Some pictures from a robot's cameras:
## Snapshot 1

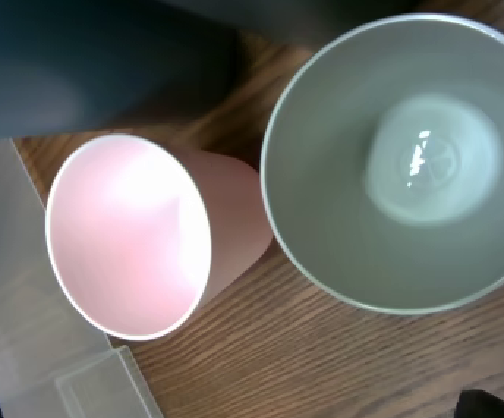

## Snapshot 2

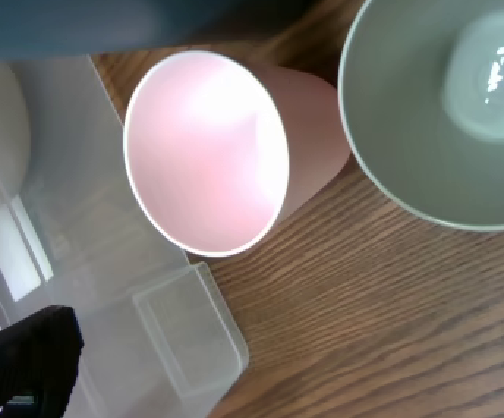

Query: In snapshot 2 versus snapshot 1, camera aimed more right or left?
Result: Left
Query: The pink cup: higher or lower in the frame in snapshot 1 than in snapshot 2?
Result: Lower
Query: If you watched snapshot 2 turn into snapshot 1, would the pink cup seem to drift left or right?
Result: Left
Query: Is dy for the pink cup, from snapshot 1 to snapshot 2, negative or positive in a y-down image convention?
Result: Negative
